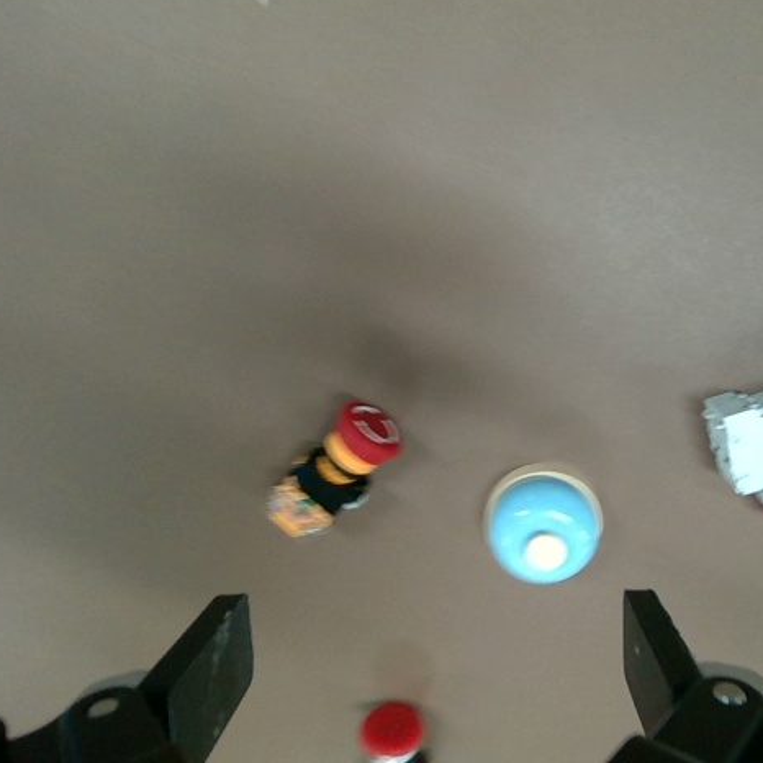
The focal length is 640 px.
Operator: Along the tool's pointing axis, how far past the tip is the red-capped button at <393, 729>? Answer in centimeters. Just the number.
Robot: 19.6
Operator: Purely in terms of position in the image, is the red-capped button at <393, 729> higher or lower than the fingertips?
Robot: lower
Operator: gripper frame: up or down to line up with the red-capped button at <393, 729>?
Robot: down
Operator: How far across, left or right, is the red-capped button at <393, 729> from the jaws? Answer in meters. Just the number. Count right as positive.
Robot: -0.038
